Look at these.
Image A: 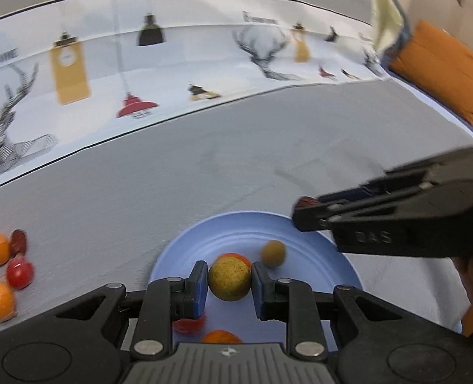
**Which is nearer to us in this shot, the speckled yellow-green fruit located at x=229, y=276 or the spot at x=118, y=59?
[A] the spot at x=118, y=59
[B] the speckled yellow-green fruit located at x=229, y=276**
B

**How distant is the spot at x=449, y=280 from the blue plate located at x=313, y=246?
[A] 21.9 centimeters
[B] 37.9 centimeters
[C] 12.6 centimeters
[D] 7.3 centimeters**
A

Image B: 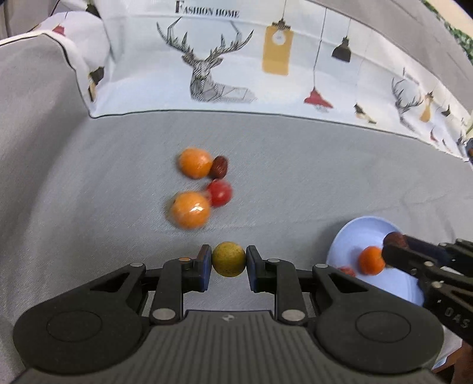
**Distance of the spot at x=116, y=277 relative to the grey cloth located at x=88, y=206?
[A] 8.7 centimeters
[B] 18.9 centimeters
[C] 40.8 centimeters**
B

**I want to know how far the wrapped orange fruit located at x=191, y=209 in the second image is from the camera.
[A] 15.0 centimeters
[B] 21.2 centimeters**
B

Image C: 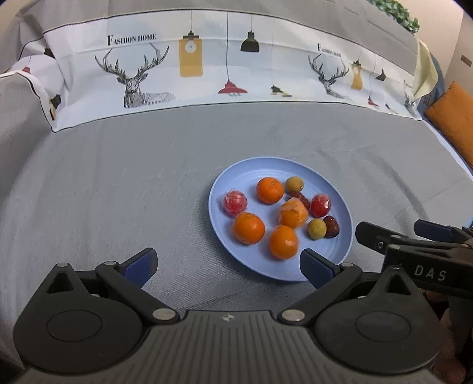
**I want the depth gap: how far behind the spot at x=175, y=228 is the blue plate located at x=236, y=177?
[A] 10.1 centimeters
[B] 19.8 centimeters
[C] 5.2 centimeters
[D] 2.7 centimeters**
C

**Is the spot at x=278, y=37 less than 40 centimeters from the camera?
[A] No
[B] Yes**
A

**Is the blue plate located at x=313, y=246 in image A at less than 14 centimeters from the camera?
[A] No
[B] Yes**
A

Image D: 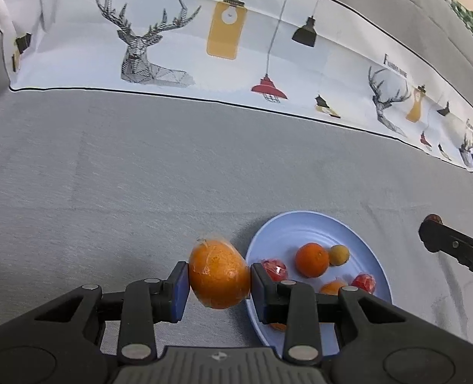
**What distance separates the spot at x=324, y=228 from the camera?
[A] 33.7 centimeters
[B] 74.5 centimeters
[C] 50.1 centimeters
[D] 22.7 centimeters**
A

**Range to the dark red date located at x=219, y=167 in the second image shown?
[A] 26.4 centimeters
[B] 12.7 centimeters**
A

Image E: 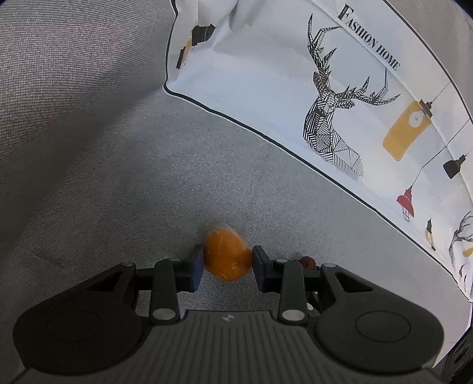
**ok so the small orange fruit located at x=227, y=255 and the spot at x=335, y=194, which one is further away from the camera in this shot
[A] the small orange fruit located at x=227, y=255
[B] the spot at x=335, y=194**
B

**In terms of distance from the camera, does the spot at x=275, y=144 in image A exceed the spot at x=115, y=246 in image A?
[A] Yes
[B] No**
A

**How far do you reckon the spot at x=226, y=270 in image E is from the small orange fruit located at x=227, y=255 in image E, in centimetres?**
1.0 centimeters

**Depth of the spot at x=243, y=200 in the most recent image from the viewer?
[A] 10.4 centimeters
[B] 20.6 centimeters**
B

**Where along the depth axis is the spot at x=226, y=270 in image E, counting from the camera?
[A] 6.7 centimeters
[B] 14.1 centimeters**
B

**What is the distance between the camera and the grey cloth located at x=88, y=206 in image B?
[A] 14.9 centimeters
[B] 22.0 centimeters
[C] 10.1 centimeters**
B

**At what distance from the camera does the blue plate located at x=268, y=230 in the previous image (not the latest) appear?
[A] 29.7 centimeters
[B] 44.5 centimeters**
A

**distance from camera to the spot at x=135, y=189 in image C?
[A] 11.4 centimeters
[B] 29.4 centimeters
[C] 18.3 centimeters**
B

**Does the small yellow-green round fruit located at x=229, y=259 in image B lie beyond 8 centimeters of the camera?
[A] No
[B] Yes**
B

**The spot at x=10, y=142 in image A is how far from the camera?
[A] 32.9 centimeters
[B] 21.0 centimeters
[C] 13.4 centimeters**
A

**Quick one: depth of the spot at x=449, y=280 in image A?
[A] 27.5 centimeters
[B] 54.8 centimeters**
A

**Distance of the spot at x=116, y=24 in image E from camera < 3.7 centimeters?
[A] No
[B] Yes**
A

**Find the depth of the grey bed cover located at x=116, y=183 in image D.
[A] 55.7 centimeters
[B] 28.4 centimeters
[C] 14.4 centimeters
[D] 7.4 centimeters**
B

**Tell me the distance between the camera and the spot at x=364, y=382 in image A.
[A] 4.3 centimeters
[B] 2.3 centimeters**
A

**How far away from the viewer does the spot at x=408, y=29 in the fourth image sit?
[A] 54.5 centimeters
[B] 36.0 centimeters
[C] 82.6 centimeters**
A

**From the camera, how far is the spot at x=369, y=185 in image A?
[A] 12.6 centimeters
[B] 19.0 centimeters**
B

